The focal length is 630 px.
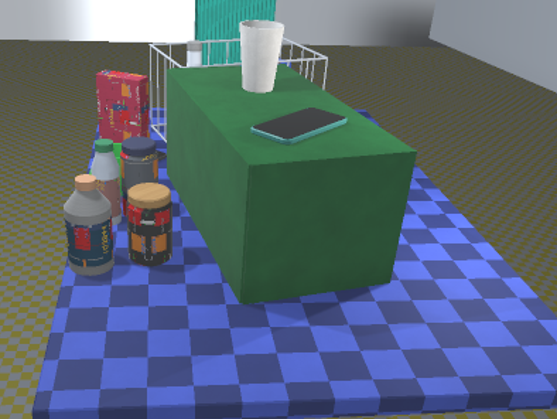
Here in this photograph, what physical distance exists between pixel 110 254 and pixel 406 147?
45.2cm

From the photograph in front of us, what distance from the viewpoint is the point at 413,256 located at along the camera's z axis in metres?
1.045

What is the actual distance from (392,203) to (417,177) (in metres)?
0.470

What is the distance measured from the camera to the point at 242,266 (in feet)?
2.804

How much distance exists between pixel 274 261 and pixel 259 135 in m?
0.176

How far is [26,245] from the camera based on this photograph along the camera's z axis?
226.6 cm

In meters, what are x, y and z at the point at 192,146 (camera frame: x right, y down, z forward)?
(-0.142, -0.105, 1.043)

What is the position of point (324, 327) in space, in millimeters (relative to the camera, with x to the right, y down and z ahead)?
(62, 159, 851)

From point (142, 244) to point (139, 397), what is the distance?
28.2cm

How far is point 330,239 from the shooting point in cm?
88.6

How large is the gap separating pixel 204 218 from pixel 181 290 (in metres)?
0.161

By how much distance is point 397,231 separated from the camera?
36.41 inches

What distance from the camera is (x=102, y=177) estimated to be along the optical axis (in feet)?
3.320

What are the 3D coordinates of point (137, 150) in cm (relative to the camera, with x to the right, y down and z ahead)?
(-22.9, -9.6, 101.5)

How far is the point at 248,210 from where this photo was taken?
2.683 feet

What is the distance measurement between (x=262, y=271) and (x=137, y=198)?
210 millimetres

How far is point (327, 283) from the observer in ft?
3.020

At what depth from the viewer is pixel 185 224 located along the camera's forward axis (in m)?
1.081
